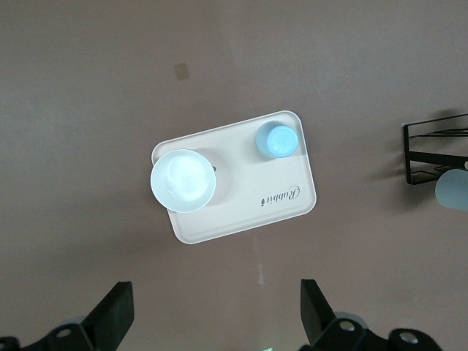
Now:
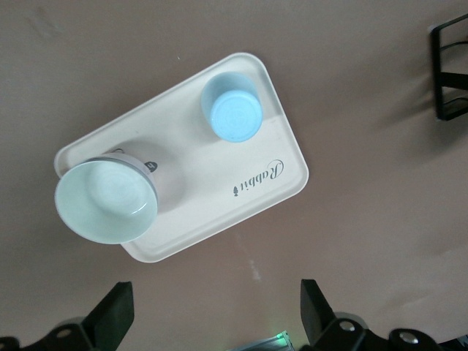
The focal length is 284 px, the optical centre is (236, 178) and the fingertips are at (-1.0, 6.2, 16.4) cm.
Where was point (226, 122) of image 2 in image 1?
[276, 142]
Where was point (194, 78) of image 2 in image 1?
[257, 119]
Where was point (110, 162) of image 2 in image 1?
[190, 155]
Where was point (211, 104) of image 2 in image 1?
[269, 131]
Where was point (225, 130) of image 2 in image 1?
[274, 147]
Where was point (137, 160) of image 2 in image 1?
[207, 160]
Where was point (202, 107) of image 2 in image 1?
[256, 137]
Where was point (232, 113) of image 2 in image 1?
[280, 138]
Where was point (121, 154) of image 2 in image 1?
[198, 153]
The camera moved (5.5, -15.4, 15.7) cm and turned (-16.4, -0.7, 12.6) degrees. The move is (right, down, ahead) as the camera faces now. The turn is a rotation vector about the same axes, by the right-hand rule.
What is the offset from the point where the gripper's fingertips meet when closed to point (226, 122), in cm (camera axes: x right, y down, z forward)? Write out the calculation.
Same point in image 1: (276, 142)
Lens distortion: small
Without the rotation = (276, 142) rotated by (16.4, 0.7, -12.6) degrees = (264, 45)
Disparity in y = 45 - 122 = -77 px
Pixels from centre = 45 - 178 = -133 px
Depth = (focal length * move down - pixels from centre * move ahead) / disparity = (284 * (-15.4) - (-133) * 15.7) / (-77) = (-4373.6 - (-2088.1)) / (-77) = -2285.5 / (-77) = 29.7 cm
Right of the camera = (x - centre x) * depth / focal length = (226 - 236) * 29.7 / 284 = -1.0 cm
Down from the camera = (y - centre y) * depth / focal length = (122 - 178) * 29.7 / 284 = -5.9 cm
Offset = (right, down, depth) - fingertips = (-1.0, -5.9, 29.7) - (-1.0, 6.2, 16.4) = (0.0, -12.1, 13.3) cm
Between the fingers? no
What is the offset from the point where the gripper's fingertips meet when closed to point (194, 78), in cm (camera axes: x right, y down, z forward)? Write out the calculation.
Same point in image 1: (257, 119)
Lens distortion: small
Without the rotation = (257, 119) rotated by (16.4, 0.7, -12.6) degrees = (239, 23)
Disparity in y = 23 - 78 = -55 px
Pixels from centre = 23 - 178 = -155 px
Depth = (focal length * move down - pixels from centre * move ahead) / disparity = (284 * (-15.4) - (-155) * 15.7) / (-55) = (-4373.6 - (-2433.5)) / (-55) = -1940.1 / (-55) = 35.3 cm
Right of the camera = (x - centre x) * depth / focal length = (194 - 236) * 35.3 / 284 = -5.2 cm
Down from the camera = (y - centre y) * depth / focal length = (78 - 178) * 35.3 / 284 = -12.4 cm
Offset = (right, down, depth) - fingertips = (-5.2, -12.4, 35.3) - (-1.0, 6.2, 16.4) = (-4.2, -18.6, 18.9) cm
Between the fingers? no
